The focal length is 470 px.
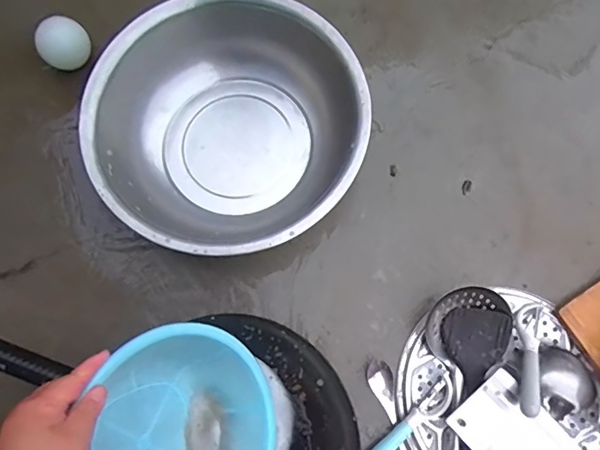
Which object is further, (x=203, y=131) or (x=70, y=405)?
(x=203, y=131)

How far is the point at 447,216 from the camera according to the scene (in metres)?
0.702

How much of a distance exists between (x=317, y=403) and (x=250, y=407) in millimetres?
92

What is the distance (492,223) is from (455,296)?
0.458 feet

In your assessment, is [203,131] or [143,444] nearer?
[143,444]

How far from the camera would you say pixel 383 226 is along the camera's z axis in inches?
27.33

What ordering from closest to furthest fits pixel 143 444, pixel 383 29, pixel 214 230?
pixel 143 444, pixel 214 230, pixel 383 29

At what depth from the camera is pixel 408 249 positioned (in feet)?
2.247

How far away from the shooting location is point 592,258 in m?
0.673

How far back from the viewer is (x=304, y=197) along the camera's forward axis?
686 mm

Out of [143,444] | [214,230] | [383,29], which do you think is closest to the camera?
[143,444]

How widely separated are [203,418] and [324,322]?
205mm

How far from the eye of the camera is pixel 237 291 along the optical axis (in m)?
0.682

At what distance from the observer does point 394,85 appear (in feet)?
2.466

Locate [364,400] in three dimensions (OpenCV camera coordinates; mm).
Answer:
(88, 240, 640)

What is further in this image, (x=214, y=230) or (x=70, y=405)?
(x=214, y=230)

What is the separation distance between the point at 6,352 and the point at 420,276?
0.543m

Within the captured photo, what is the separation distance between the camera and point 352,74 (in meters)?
0.632

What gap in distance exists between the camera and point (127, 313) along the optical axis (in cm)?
69.2

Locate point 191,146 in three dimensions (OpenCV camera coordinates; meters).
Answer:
(-0.170, -0.125, 0.735)

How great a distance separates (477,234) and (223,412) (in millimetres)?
443

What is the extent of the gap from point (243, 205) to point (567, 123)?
0.531m

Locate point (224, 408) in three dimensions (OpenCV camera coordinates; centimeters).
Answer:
(-10.1, 24.6, 62.9)
